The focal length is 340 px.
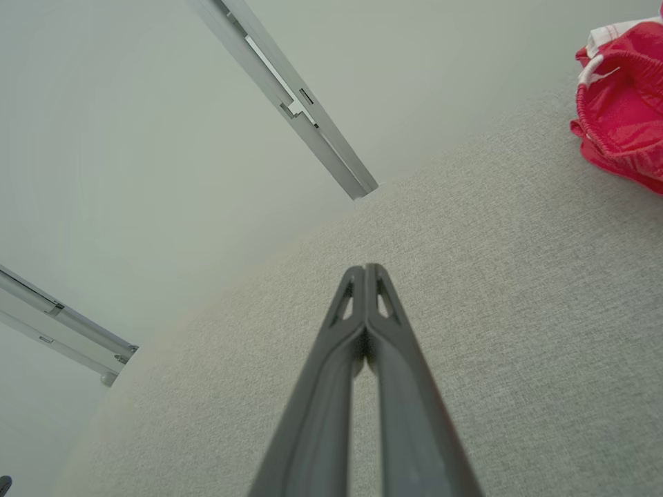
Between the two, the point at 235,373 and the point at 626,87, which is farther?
the point at 235,373

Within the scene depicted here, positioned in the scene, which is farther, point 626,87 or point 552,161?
point 552,161

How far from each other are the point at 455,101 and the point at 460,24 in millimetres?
132

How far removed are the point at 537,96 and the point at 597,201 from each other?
22.3 centimetres

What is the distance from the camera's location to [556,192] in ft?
0.809

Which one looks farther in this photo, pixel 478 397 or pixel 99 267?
pixel 99 267

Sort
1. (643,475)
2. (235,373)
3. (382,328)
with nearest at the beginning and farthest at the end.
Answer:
(382,328) → (643,475) → (235,373)

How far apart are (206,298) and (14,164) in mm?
662

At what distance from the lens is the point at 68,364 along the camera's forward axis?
108.8 centimetres

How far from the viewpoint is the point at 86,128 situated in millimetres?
766

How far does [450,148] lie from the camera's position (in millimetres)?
424

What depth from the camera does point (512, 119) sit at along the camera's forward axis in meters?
0.371

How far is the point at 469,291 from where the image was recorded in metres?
0.237

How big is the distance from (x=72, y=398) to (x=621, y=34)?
1.434m

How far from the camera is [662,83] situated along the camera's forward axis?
18.5 cm

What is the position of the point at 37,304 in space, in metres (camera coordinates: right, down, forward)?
(-0.917, 0.174, 1.089)

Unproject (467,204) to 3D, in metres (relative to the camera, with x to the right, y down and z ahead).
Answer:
(0.125, -0.040, 0.304)

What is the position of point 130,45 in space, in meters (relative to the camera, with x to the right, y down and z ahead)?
(-0.382, -0.388, 0.656)

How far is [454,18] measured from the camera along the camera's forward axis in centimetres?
57.4

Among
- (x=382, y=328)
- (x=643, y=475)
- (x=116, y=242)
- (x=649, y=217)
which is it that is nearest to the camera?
(x=382, y=328)

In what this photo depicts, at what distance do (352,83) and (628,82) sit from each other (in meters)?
0.522

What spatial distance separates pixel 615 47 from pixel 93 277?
49.28 inches

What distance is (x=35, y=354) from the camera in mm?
1028
